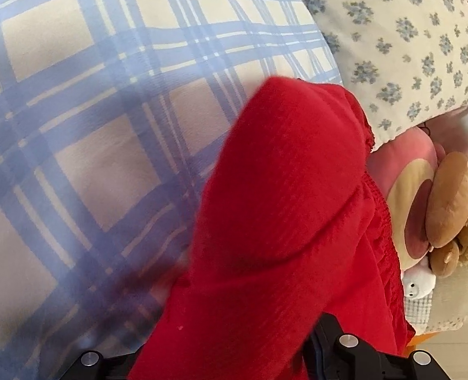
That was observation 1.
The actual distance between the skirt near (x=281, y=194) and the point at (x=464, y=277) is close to 84 cm.
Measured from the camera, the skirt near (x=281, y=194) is 6 cm away.
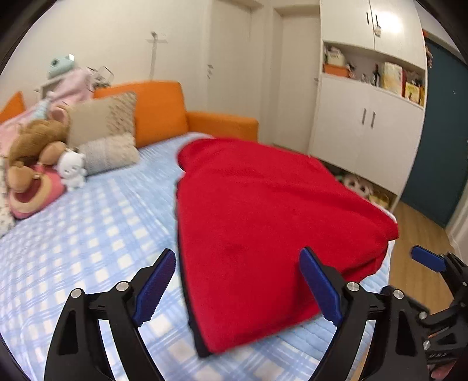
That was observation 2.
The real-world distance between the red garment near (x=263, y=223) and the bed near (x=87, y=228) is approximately 43 cm.
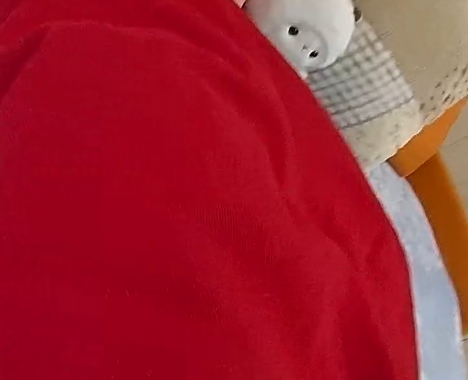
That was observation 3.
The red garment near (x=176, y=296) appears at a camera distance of 9 cm.
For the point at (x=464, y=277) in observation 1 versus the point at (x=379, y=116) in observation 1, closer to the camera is the point at (x=379, y=116) in observation 1.
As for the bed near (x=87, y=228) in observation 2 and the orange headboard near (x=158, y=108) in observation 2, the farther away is the orange headboard.
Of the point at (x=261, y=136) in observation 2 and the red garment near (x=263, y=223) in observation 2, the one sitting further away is the point at (x=261, y=136) in observation 2.
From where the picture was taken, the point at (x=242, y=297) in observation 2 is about 12 cm away.
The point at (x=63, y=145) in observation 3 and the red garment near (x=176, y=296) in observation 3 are 5 cm apart.
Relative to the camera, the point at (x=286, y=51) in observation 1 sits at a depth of 17 cm.
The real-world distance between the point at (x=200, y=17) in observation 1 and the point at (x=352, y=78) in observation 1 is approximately 27 cm.
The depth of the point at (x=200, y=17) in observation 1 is 10 cm.
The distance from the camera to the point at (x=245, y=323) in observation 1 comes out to 6 cm.
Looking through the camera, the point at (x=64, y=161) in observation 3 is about 9 cm away.
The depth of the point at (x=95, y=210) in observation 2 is 39 cm.
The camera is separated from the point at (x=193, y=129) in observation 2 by 99 cm.
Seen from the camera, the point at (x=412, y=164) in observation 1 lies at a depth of 37 cm.
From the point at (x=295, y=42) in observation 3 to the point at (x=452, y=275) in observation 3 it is 75 cm.
